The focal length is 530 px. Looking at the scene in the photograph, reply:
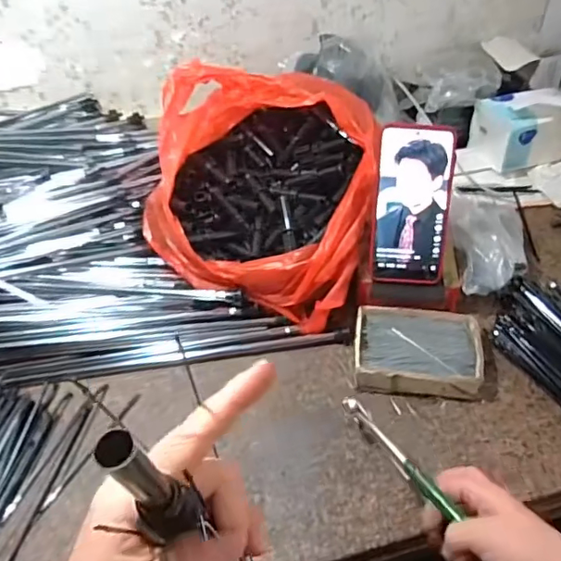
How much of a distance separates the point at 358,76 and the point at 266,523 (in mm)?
565

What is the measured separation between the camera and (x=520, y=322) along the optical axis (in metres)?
0.58

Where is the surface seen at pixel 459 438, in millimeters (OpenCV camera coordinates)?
(178, 154, 508)

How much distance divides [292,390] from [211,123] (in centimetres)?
31.9

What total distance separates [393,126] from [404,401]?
28.0cm

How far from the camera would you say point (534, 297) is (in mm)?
594

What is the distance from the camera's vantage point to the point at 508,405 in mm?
524

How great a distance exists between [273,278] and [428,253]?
16.7 centimetres

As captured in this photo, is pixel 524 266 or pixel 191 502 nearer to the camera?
pixel 191 502

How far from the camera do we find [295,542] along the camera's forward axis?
0.46 metres

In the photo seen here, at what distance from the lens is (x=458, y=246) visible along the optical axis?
597 mm

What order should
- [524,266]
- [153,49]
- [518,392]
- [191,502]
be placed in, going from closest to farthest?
[191,502], [518,392], [524,266], [153,49]

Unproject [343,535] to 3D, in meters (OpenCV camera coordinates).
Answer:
(0.057, 0.216, 0.456)

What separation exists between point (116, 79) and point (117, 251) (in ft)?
0.95

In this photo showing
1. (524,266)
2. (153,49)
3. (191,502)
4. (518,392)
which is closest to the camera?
(191,502)

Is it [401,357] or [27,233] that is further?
[27,233]

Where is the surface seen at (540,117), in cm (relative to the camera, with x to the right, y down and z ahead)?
(36.6, -22.9, 70.1)

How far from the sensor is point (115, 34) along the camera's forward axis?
0.76 meters

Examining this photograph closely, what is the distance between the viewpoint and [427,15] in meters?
0.81

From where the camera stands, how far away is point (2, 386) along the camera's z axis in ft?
1.85

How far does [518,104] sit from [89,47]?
1.954 feet

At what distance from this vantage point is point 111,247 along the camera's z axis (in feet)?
2.21
